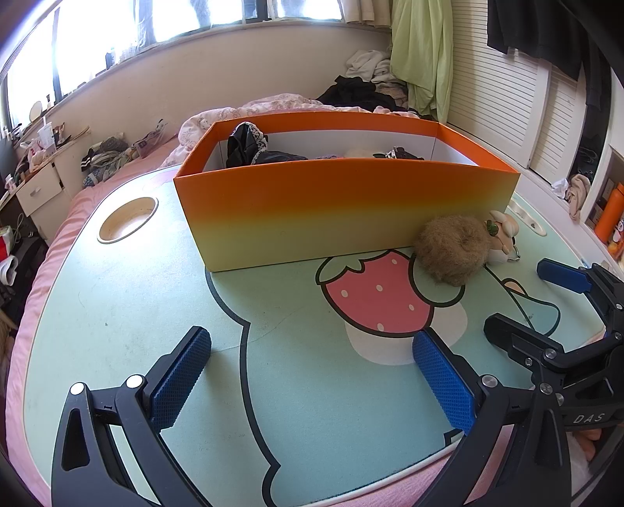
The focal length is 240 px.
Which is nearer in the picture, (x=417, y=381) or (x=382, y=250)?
(x=417, y=381)

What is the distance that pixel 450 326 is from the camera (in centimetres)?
12.0

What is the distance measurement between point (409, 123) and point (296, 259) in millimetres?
192

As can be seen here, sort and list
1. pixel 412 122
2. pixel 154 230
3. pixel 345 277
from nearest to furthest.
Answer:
pixel 345 277 → pixel 154 230 → pixel 412 122

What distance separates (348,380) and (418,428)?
43 mm

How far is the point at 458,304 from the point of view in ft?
0.425

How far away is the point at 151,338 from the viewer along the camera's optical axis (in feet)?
0.373

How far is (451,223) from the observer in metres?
0.135

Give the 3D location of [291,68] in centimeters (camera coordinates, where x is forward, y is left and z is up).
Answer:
(97.7, 10.5, 103.8)

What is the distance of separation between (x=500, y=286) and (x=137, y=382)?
0.711ft

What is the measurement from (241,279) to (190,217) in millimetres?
51

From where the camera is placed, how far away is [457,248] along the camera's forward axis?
0.414 feet

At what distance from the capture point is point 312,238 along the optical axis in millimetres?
141

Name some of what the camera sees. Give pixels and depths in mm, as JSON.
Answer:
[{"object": "orange-to-yellow box", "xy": [343, 210], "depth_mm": 129}, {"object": "cartoon figure keychain", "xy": [503, 234], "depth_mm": 133}, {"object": "brown fluffy ball", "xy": [452, 247], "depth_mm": 126}]

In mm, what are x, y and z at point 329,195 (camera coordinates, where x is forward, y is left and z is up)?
(120, -10, 34)

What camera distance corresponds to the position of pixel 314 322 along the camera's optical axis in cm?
12.5

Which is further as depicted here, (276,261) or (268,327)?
(276,261)

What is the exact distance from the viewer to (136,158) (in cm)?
93.8
